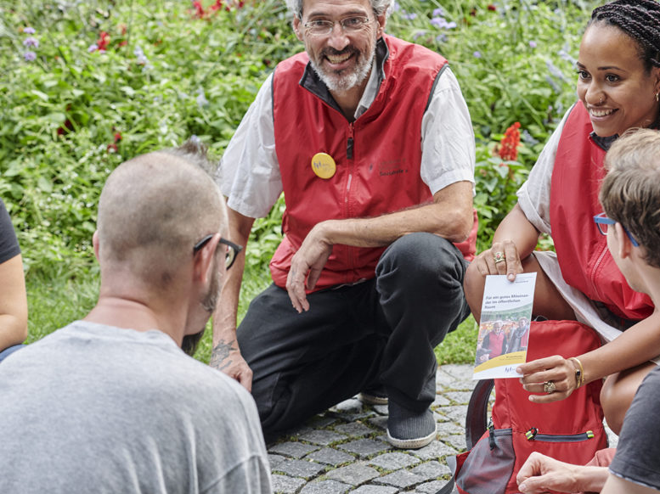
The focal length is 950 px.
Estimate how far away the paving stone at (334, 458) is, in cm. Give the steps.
Edge pixels: (307, 456), (355, 458)
Actual span ~ 17.3 cm
Span in pixels = sqrt((355 - 307)**2 + (458 - 456)**2) = 48 px
Depth = focal length * actual span / span in pixels = 950 * 17.3 / 48 = 342.4 cm
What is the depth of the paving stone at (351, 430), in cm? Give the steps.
Edge pixels: (336, 432), (370, 428)
Actual span ~ 13.1 cm
Span in pixels = sqrt((370 - 336)**2 + (432 - 428)**2) = 34 px
Depth = focal length * actual span / span in pixels = 950 * 13.1 / 34 = 366.0 cm
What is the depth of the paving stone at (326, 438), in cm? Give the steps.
Edge pixels: (298, 437), (347, 437)
Actual span ~ 18.2 cm
Span in pixels = 347 - 298 = 49 px
Depth = focal length * actual span / span in pixels = 950 * 18.2 / 49 = 352.9 cm
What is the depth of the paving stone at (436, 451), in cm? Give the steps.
Edge pixels: (410, 452), (457, 451)
Actual span ~ 17.1 cm
Span in pixels = sqrt((457 - 410)**2 + (452 - 451)**2) = 47 px
Depth = focal length * actual span / span in pixels = 950 * 17.1 / 47 = 345.6 cm
